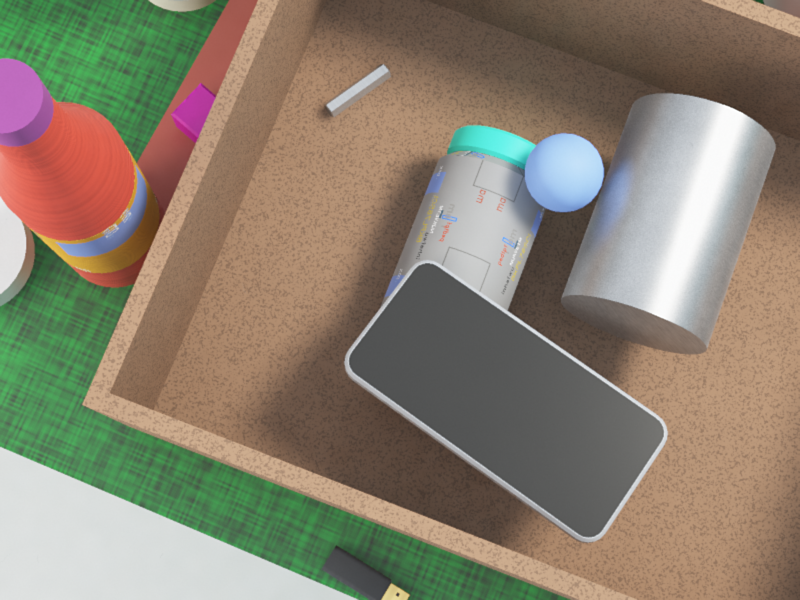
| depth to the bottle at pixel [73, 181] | 54.6 cm |
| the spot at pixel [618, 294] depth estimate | 61.1 cm |
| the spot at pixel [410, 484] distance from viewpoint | 68.8 cm |
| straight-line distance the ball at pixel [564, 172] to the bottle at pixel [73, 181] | 23.8 cm |
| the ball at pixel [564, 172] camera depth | 62.9 cm |
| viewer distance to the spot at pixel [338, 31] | 73.4 cm |
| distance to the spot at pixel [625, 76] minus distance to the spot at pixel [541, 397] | 11.3 cm |
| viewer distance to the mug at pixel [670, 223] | 61.5 cm |
